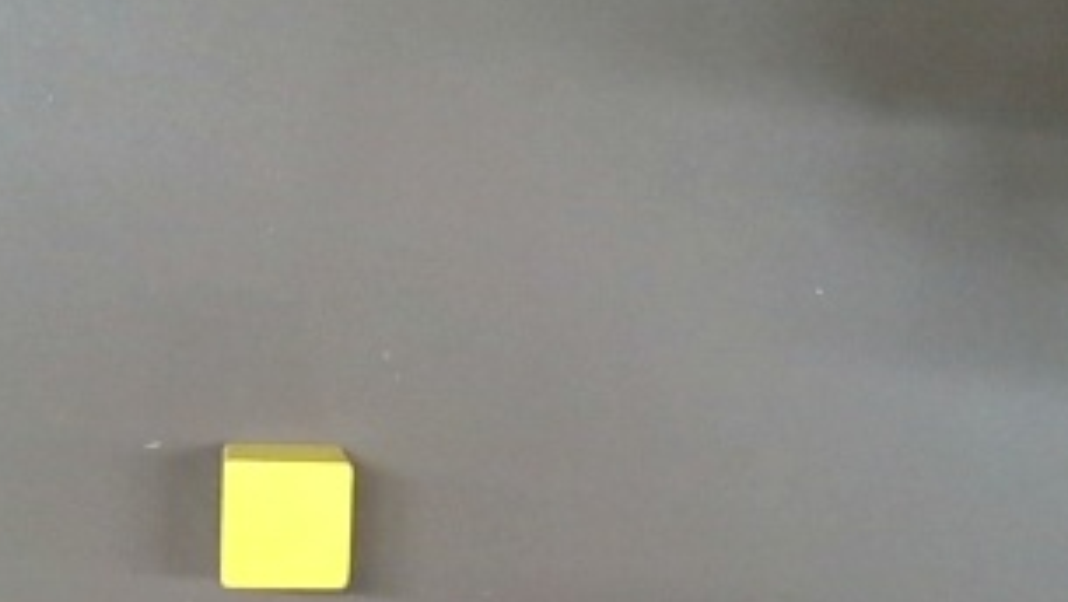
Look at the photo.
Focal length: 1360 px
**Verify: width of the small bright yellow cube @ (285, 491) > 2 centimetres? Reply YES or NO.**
YES.

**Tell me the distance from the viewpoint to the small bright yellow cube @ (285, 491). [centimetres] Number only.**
51.9

